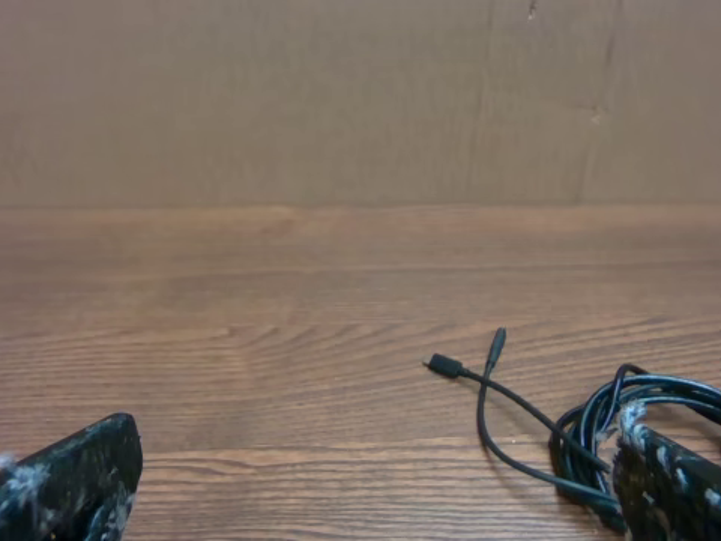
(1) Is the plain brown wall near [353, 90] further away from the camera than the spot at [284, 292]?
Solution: yes
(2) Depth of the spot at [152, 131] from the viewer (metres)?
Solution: 0.565 metres
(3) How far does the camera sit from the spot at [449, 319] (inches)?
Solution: 16.0 inches
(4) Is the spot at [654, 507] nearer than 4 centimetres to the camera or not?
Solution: no
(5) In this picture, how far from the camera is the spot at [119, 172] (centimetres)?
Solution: 58.8 centimetres
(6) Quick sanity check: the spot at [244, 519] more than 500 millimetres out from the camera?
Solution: no
